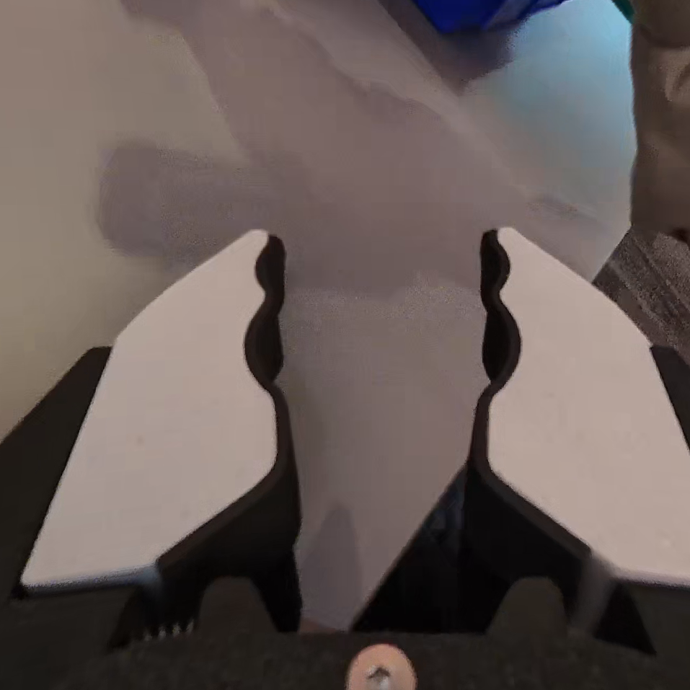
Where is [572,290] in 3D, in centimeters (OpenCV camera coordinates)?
(4.1, -1.0, 10.1)

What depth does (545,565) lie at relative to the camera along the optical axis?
6.9 cm

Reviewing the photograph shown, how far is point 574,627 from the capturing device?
0.069m

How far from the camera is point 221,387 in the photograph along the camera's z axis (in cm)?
8.7

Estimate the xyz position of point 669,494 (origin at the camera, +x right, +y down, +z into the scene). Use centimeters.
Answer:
(3.9, 1.7, 6.8)

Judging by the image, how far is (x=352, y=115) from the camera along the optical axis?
27.9 centimetres

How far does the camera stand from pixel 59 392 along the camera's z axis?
0.088m

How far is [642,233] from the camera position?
6.111 ft

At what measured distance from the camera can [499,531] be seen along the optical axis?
0.239ft

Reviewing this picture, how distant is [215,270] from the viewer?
0.110m

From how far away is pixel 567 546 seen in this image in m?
0.065
